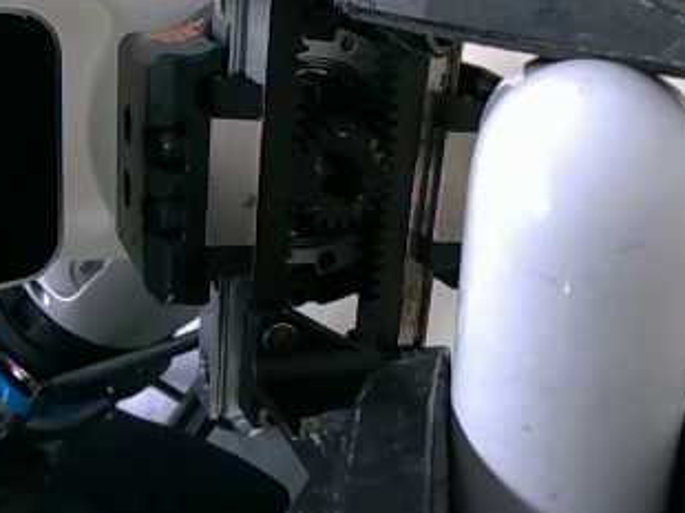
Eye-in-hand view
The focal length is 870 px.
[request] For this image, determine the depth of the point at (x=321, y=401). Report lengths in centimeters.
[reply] 13.9 cm.
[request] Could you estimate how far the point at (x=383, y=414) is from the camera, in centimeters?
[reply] Its depth is about 7.6 cm.
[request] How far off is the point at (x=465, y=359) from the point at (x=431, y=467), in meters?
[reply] I'd say 0.011 m.
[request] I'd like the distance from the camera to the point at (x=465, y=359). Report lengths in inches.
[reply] The camera is 2.9 in from the point at (x=465, y=359).
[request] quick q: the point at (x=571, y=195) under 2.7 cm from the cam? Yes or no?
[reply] no
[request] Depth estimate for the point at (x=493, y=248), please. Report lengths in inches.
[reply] The point at (x=493, y=248) sits about 2.8 in away.
